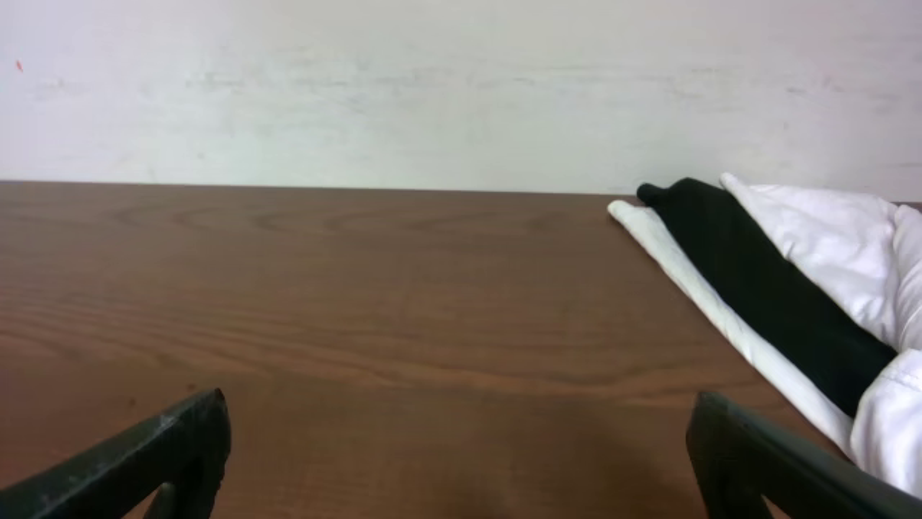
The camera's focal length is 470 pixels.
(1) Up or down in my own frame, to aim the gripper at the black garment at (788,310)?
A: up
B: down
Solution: B
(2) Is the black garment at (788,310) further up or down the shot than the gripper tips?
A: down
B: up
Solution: B
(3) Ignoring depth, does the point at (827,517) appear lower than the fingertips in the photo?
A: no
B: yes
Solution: B
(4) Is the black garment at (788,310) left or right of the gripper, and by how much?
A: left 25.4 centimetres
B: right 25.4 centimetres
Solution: B
